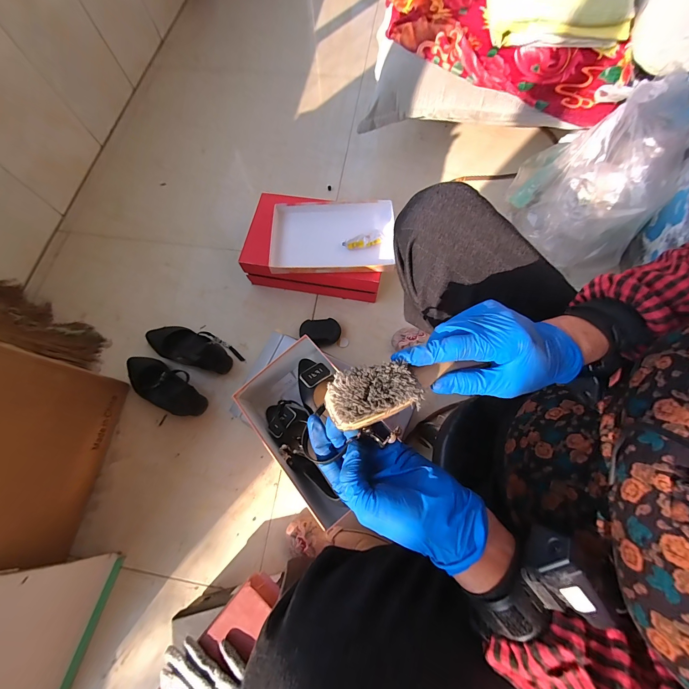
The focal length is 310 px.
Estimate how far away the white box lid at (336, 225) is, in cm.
75.0
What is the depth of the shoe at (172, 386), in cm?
74.1
